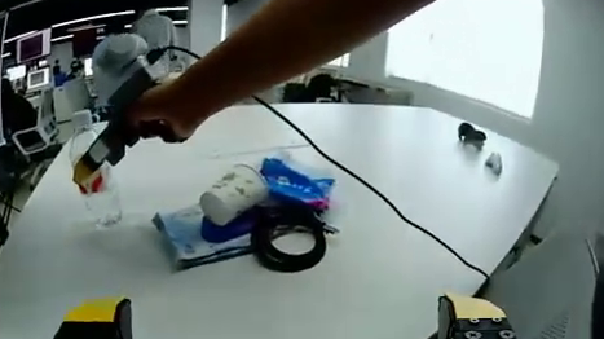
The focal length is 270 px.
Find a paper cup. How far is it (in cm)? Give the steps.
Location: (239, 190)
Endpoints: (208, 218), (259, 173)
Span in the image = √((259 - 208)² + (218 - 173)²) = 68 px
Real span ≈ 9.9 cm
Distance from the camera = focal length × real span / span in the image = 270 × 9.9 / 68 = 39.3 cm
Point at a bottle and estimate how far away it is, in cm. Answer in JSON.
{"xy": [101, 197], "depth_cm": 35.0}
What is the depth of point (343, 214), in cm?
45.5
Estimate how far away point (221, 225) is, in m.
0.369
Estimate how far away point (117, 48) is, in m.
0.236
